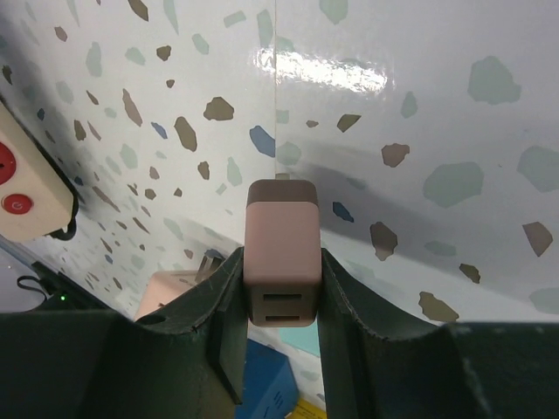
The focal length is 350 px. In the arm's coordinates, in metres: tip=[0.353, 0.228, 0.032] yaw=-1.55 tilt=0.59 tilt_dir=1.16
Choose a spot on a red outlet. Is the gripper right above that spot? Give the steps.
Red outlet: pixel (6, 157)
Where the gripper would land: (310, 225)
Offset right in the picture ≈ -0.191 m
Offset up in the picture ≈ 0.005 m
Picture right, in the arm's axes = (cos(yaw), sin(yaw)) = (cos(-1.55), sin(-1.55)) = (0.021, -1.000)
Picture up, in the arm's axes = (-sin(yaw), cos(yaw)) = (1.000, 0.021)
Move = offset right × picture right + offset up × picture up = -0.191 × (0.021, -1.000) + 0.005 × (1.000, 0.021) = (0.001, 0.191) m
New position = tip + move = (0.353, 0.228) + (0.001, 0.191) = (0.354, 0.419) m
Length of the move = √(0.001² + 0.191²) = 0.191 m
Lined up (within 0.02 m)? 0.191 ≥ 0.02, so no
